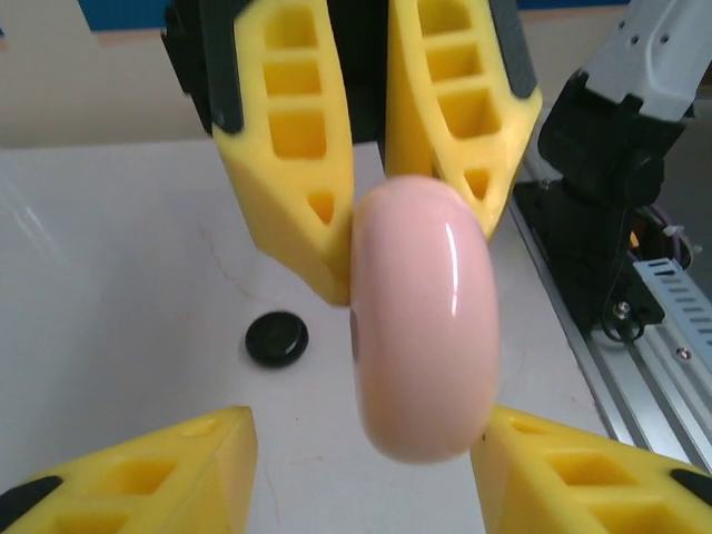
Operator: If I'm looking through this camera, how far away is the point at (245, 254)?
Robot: It's about 43.3 centimeters away.
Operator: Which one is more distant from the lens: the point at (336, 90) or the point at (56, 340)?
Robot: I'd go with the point at (56, 340).
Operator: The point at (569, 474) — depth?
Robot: Roughly 6.9 centimeters.
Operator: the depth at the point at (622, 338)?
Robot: That's 34.2 centimeters.
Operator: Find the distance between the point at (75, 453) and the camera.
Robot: It's about 29.6 centimeters away.
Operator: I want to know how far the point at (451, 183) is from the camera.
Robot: 8.1 centimeters or so.
